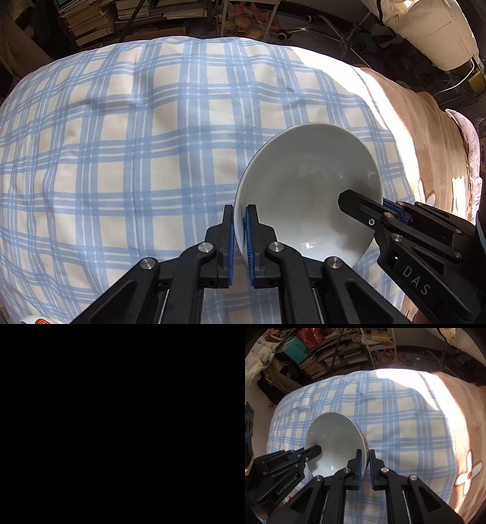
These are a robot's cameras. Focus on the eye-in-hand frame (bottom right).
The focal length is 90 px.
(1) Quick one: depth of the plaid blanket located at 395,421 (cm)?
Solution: 15.3
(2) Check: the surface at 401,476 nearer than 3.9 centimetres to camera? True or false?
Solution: False
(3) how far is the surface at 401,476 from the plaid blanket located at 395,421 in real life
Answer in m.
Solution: 0.099
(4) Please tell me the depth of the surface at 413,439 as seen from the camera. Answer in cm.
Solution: 13.2
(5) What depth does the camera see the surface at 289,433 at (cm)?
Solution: 22.8
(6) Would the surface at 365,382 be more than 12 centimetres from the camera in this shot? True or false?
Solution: True
